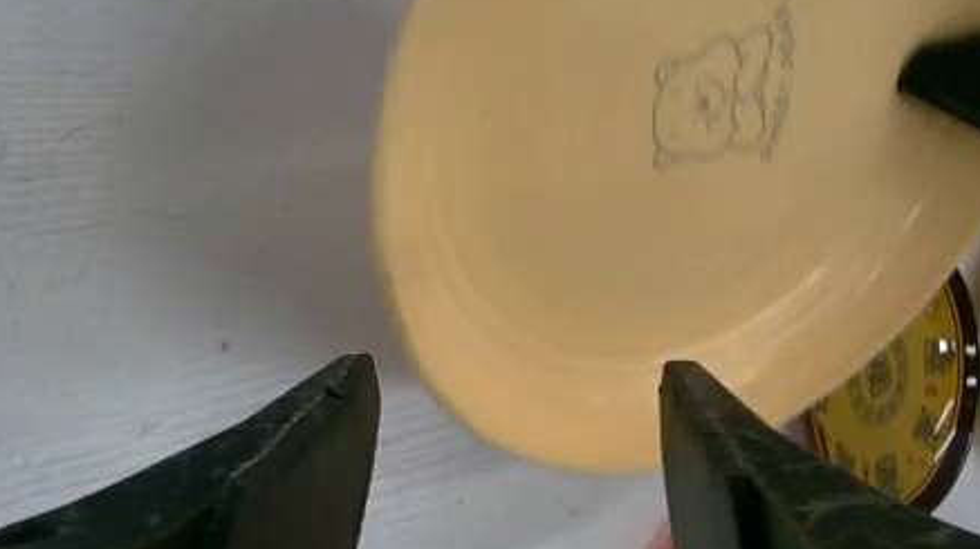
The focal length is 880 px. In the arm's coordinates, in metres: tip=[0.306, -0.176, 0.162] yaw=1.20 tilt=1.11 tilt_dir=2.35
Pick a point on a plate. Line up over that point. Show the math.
Plate: pixel (649, 149)
Going straight down, the gripper lands at: (228, 365)
Gap right in the picture ≈ 0.063 m
Gap up in the picture ≈ 0.054 m
Picture right, in the arm's axes = (cos(yaw), sin(yaw)) = (cos(1.20), sin(1.20)) = (0.362, 0.932)
Picture up, in the arm's axes = (-sin(yaw), cos(yaw)) = (-0.932, 0.362)
Move = gap right × picture right + gap up × picture up = 0.063 × (0.362, 0.932) + 0.054 × (-0.932, 0.362) = (-0.028, 0.078) m
New position = tip + move = (0.306, -0.176) + (-0.028, 0.078) = (0.278, -0.098) m
Distance to move = √((-0.028)² + 0.078²) = 0.083 m
Lined up before the move (within 0.02 m)? 0.083 ≥ 0.02, so no
